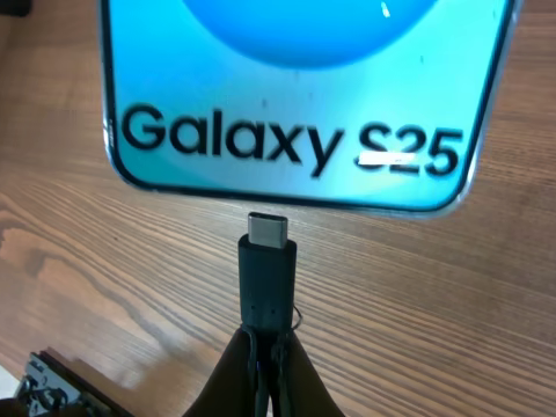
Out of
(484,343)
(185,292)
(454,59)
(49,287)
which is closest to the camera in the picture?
(454,59)

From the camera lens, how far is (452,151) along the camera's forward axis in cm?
6.6

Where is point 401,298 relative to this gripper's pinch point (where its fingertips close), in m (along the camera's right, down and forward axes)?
(0.113, 0.045, 0.242)

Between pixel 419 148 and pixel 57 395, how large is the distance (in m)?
0.54

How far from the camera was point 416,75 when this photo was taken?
63 millimetres

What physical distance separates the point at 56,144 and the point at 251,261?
25.06 inches

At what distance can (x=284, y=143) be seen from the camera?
67 mm

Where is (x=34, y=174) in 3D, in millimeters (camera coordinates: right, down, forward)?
(-405, -57, 607)

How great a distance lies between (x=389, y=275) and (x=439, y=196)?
29.1 centimetres

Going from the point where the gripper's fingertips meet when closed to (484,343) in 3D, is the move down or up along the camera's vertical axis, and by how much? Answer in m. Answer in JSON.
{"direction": "down", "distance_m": 0.074}

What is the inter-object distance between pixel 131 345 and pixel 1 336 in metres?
0.27

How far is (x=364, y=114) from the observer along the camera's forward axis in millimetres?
65

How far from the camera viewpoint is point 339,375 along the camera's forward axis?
34.5cm

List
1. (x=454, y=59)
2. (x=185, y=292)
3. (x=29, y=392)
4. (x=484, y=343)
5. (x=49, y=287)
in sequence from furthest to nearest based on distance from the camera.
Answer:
(x=49, y=287), (x=29, y=392), (x=185, y=292), (x=484, y=343), (x=454, y=59)

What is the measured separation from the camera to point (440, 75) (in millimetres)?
63

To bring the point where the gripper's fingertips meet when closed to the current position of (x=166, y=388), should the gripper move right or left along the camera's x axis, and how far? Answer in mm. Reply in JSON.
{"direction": "left", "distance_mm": 123}

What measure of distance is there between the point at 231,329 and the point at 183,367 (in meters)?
0.07

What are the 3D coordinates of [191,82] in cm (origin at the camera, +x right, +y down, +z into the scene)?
(-1.5, -2.2, 6.5)

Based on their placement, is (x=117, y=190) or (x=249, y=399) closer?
(x=249, y=399)

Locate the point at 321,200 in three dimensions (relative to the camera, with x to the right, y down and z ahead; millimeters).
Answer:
(8, -1, 71)

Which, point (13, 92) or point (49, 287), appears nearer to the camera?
point (49, 287)

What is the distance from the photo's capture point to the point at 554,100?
12.50 inches

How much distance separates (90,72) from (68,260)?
303 mm

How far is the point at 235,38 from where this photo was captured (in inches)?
2.47

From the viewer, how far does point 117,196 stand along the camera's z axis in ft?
1.68

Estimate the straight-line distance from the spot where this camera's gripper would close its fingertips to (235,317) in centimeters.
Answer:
31.9

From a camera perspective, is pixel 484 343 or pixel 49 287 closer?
pixel 484 343
